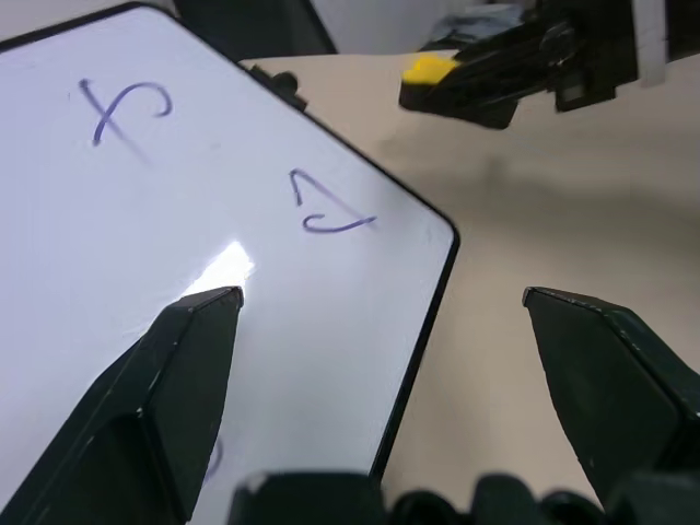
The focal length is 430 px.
Between the point at [662, 341] and the point at [322, 354], which is nearer the lens?
Answer: The point at [662, 341].
Checking: how far is the point at [109, 168] from my camera right now?
Answer: 14.8 centimeters.
distance from camera to the point at [663, 418]?
Answer: 6.1 centimeters.
The point at [381, 212] — depth?
Answer: 20.7 centimeters.
